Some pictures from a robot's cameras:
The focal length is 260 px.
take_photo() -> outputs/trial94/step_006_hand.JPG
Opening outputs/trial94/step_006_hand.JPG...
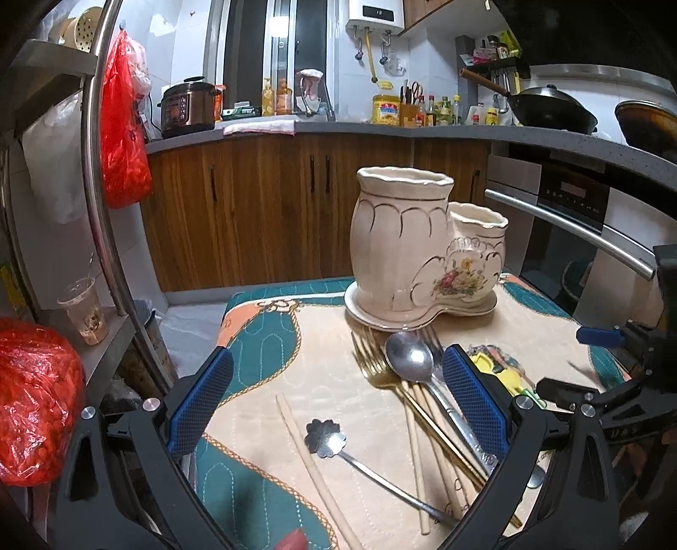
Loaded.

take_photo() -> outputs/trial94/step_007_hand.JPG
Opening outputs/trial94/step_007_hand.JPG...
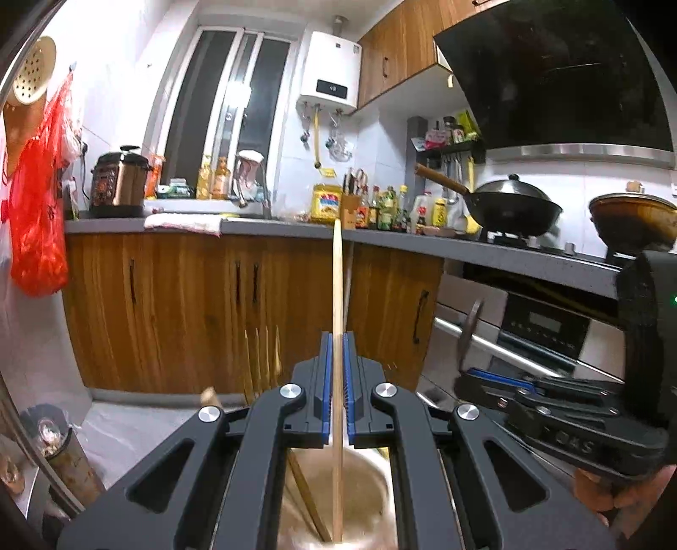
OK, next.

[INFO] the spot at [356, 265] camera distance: 39.9 inches
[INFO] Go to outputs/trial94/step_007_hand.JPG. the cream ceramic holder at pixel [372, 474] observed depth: 4.8 inches
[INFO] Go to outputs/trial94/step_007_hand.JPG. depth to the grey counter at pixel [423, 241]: 24.9 inches
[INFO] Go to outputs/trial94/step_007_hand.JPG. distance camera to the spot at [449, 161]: 45.5 inches
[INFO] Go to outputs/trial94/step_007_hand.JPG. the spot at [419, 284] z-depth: 26.9 inches
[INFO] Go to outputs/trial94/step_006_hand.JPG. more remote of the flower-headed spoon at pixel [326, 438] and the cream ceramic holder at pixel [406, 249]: the cream ceramic holder
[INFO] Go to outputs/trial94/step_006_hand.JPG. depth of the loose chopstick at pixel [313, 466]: 5.3 inches
